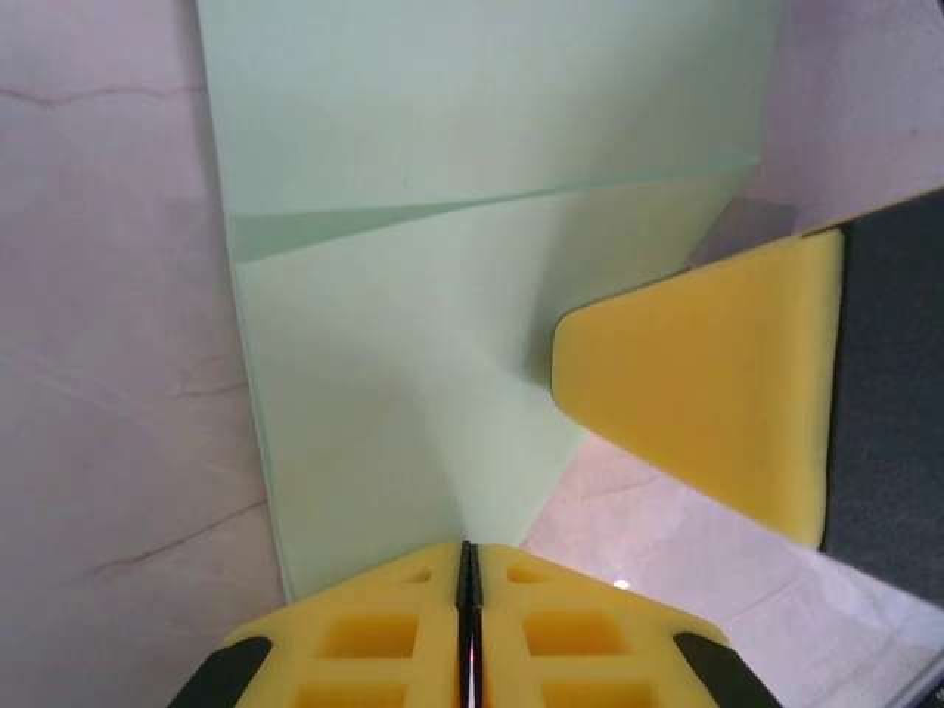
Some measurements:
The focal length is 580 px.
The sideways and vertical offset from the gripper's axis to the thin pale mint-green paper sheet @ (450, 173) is 0.1 inches left and 2.4 inches up.
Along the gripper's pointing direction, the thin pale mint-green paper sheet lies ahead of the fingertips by 0.5 inches.
